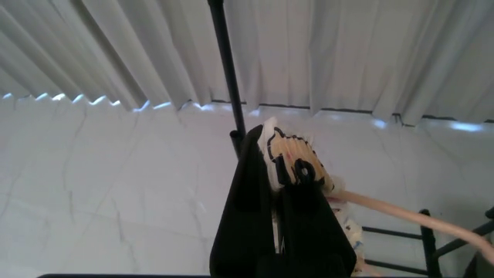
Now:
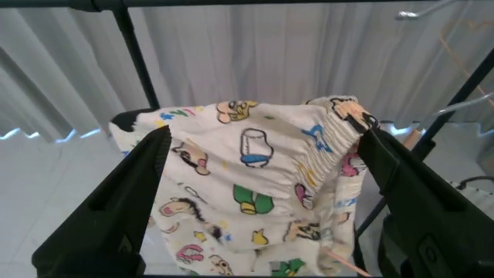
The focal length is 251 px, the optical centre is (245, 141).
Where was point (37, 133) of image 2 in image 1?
[118, 102]
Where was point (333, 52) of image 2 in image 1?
[439, 35]
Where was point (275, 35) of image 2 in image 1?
[365, 13]
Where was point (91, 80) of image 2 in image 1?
[167, 55]
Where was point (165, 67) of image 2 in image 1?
[238, 45]
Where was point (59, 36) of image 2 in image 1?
[143, 11]
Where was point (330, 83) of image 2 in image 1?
[424, 75]
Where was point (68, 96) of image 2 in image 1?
[146, 69]
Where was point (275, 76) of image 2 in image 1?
[356, 61]
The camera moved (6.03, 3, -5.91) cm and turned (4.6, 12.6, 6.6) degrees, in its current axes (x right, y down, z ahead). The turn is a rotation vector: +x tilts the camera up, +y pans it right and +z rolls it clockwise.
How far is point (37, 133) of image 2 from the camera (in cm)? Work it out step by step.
Match in image 1: (118, 102)
Lens distortion: small
Corrected for the turn = (118, 102) rotated by (-4.6, -12.6, -6.6) degrees = (37, 138)
Disparity in y = 138 - 133 = 5 px, too small to triangulate
Estimated depth: about 177.7 cm
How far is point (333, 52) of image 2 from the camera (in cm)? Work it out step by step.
Match in image 1: (439, 35)
Lens distortion: small
Corrected for the turn = (439, 35) rotated by (-4.6, -12.6, -6.6) degrees = (349, 54)
Disparity in x = 349 - 333 = 16 px
Pixels from centre = 349 - 245 = 104 px
Depth = (focal length * move right - pixels from centre * move ahead) / disparity = (251 * 6.03 - 104 * (-5.91)) / 16 = (1513.53 - (-614.64)) / 16 = 2128.17 / 16 = 133.0 cm
